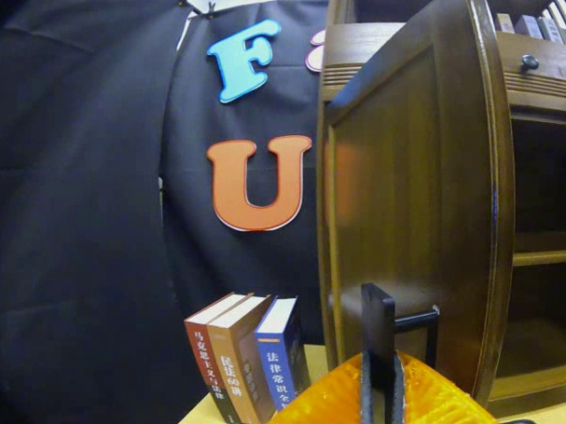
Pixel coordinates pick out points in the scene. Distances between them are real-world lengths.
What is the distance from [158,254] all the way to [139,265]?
7.8 cm

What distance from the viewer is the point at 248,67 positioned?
36.74 inches

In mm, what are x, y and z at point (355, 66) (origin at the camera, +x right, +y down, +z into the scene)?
(81, -221, 347)

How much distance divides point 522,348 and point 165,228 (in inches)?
43.35

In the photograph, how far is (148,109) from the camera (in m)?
0.863

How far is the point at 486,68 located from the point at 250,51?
3.429ft

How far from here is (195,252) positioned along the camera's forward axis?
38.79 inches

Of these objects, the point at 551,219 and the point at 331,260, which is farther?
the point at 551,219

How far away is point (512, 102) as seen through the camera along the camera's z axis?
0.912ft

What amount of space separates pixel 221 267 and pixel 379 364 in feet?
2.914

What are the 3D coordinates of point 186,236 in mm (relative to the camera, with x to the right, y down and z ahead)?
(-338, 87, 987)

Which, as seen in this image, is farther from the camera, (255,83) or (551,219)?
(255,83)

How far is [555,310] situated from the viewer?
1.715ft

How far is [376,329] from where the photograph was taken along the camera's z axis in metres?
0.111

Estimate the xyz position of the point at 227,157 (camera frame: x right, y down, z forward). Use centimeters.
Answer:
(-18.5, -19.6, 94.1)

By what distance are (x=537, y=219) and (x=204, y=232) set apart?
3.246 feet

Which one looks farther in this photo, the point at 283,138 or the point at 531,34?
the point at 283,138

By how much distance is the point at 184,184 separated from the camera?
3.150ft

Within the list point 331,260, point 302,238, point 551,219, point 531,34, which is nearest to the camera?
point 331,260

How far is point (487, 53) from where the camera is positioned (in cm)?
8.7

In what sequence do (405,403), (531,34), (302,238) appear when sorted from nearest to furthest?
(405,403) < (531,34) < (302,238)

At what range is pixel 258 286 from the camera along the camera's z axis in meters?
0.931

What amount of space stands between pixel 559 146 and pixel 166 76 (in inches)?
46.54
